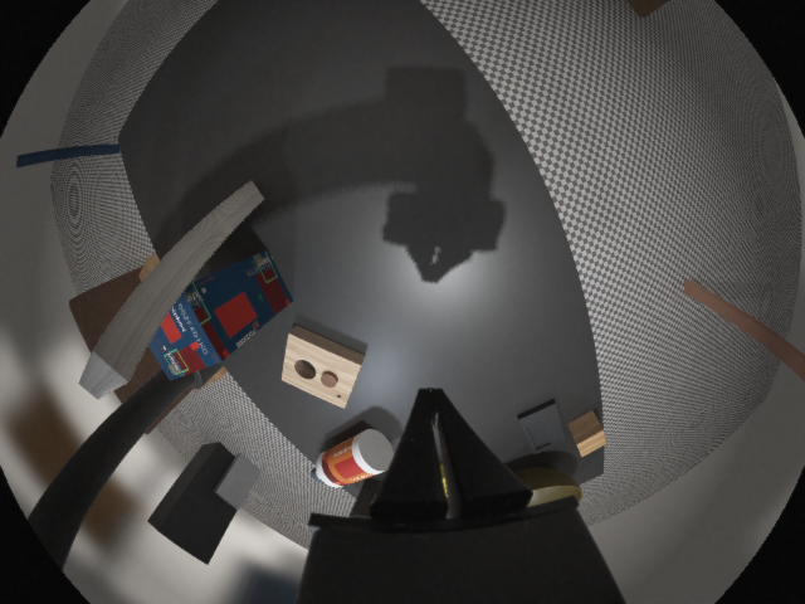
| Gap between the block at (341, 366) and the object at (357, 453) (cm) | 4.7 |
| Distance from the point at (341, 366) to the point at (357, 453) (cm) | 12.6 |
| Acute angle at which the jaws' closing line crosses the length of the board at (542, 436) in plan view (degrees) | 58 |
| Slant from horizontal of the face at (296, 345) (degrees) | 1 |
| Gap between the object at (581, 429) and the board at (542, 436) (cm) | 1.0 |
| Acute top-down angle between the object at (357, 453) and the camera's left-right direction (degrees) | 44 |
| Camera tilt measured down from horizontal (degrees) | 67 |
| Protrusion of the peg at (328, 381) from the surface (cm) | 0.7 |
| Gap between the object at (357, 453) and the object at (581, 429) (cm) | 26.4 |
